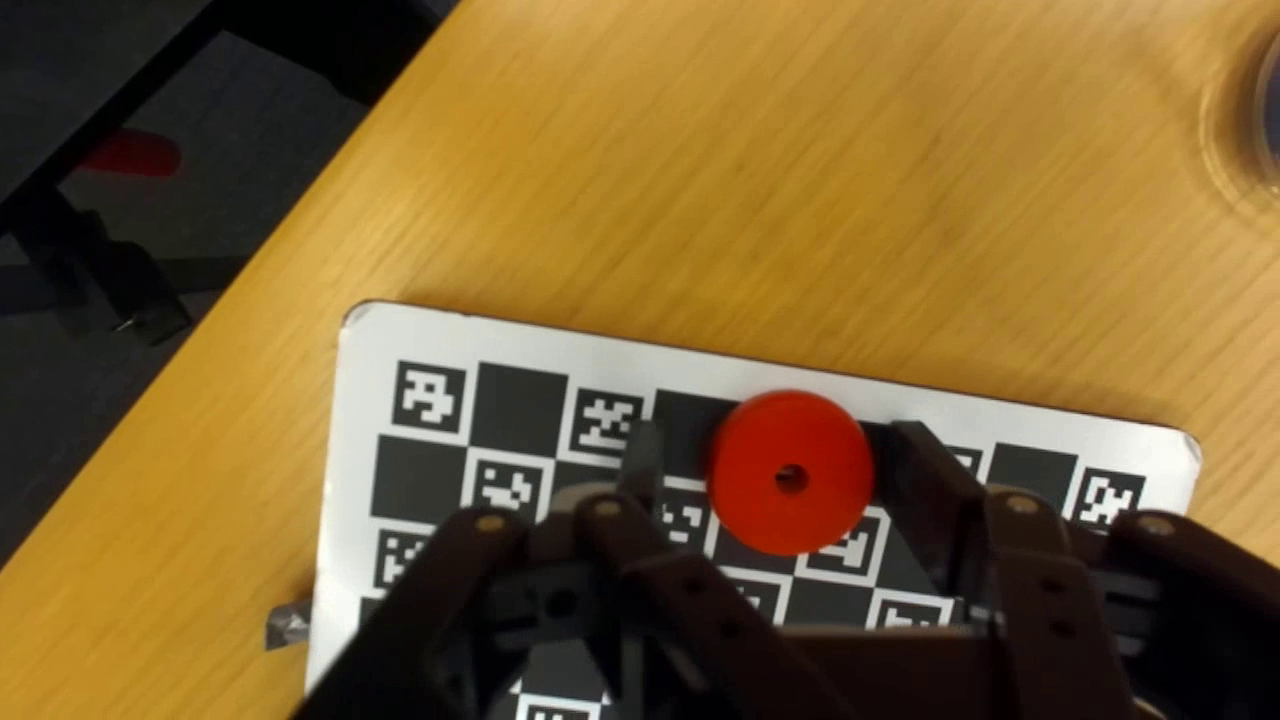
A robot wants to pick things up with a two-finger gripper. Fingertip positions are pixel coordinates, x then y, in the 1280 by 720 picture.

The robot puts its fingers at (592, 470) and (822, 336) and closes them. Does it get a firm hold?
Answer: No

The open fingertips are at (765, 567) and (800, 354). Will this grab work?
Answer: Yes

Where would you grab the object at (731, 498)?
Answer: [[675, 533], [894, 391]]

